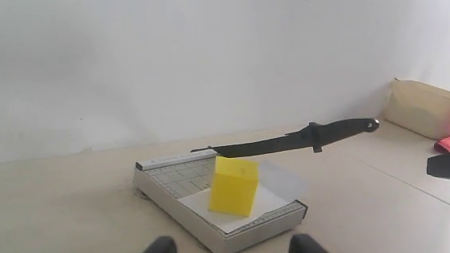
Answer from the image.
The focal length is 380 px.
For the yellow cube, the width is 0.06 m.
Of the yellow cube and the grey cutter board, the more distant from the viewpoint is the grey cutter board.
